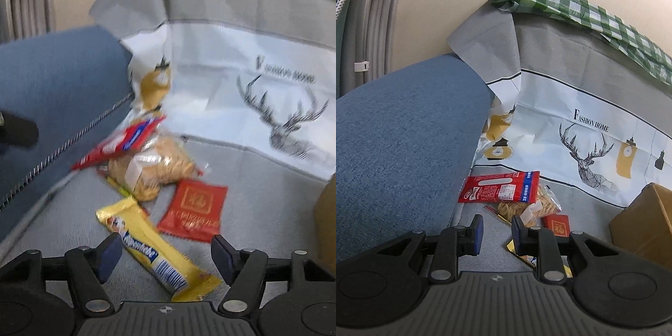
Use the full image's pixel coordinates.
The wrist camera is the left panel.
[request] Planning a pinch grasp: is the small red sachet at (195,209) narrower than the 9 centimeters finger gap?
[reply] yes
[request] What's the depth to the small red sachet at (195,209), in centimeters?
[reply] 21.6 centimeters
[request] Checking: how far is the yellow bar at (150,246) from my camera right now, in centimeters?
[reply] 17.5 centimeters
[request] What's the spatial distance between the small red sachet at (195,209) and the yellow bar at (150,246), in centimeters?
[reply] 6.3 centimeters
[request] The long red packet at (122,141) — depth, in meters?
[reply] 0.232 meters
